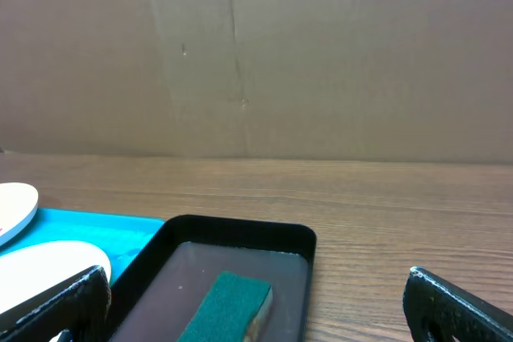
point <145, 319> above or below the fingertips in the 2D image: below
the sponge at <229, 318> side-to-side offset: 2.3 cm to the left
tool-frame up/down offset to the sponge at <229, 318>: 15.7 cm down
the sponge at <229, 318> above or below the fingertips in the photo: below
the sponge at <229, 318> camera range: 26.7 cm
